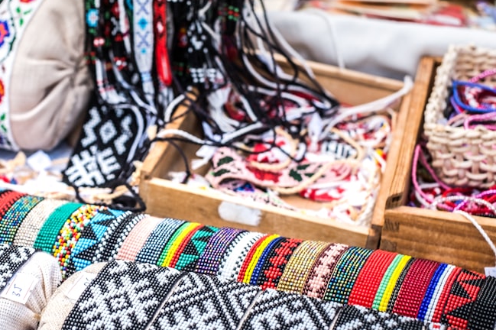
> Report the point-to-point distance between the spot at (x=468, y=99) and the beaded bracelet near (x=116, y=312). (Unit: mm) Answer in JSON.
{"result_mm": 441}
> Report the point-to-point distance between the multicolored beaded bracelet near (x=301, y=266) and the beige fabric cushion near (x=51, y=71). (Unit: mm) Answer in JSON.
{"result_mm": 351}
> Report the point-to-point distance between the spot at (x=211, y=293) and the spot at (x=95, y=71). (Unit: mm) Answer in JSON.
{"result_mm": 389}
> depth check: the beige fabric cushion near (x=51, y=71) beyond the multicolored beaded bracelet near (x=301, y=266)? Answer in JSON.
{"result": true}
